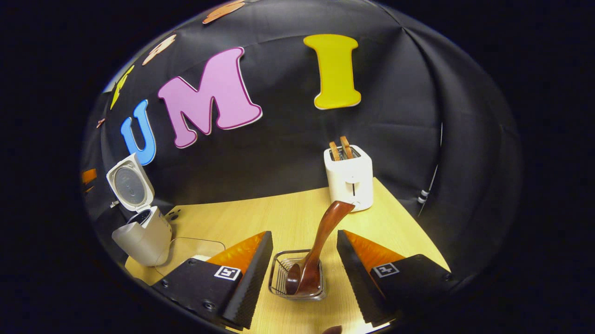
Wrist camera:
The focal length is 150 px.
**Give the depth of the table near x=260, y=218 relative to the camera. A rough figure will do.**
From the lens, the table near x=260, y=218 is about 48 centimeters away.

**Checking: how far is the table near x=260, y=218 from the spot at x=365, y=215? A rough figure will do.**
A straight line from the table near x=260, y=218 to the spot at x=365, y=215 would be 34 centimeters long.

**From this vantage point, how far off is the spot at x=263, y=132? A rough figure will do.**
The z-distance from the camera to the spot at x=263, y=132 is 44 centimeters.

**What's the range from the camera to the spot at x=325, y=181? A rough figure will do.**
The distance between the lens and the spot at x=325, y=181 is 59 centimeters.

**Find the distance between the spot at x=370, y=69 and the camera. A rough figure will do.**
The spot at x=370, y=69 appears at a camera distance of 32 centimeters.

